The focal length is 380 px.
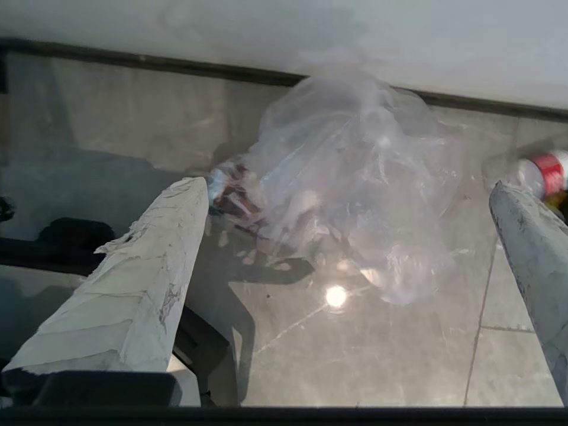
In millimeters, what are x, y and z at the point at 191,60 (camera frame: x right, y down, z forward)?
(-136, -228, 583)

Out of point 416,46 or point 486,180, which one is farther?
point 486,180

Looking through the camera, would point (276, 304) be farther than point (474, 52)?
Yes

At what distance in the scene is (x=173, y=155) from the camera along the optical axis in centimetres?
61.7

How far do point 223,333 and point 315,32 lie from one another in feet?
1.612

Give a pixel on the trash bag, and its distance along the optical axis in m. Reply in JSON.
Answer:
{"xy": [353, 177], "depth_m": 0.448}

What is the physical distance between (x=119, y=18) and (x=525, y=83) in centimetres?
47.1

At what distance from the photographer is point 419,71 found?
0.460 metres

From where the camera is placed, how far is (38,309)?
400 millimetres

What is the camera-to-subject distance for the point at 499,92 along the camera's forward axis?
0.507 metres

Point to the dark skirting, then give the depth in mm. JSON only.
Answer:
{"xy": [176, 62], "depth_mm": 593}

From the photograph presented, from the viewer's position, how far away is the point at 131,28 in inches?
18.00

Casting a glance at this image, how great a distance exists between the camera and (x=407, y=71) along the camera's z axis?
468 millimetres

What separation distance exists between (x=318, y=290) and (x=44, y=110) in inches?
20.17

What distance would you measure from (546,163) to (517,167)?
0.052 metres

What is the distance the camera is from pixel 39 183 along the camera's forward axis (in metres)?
0.634

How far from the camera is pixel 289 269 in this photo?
2.077ft

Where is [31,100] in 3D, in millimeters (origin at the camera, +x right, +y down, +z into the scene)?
(-384, -172, 617)

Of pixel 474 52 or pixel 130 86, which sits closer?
pixel 474 52
